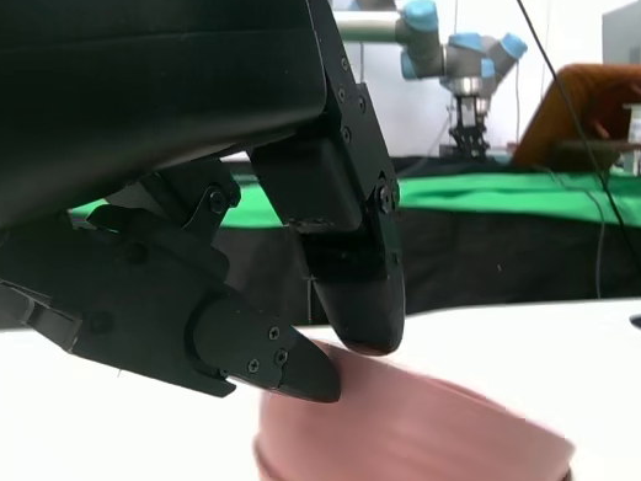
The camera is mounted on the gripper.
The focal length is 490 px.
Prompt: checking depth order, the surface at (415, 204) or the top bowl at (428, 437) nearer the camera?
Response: the top bowl at (428, 437)

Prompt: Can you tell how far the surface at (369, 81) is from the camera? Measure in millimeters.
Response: 1939 millimeters

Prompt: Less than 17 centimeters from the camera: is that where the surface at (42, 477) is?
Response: no

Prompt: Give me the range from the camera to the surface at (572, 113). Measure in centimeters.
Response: 87.1 centimeters

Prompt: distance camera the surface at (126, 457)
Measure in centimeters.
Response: 31.0 centimeters

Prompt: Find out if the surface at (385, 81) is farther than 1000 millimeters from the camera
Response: yes

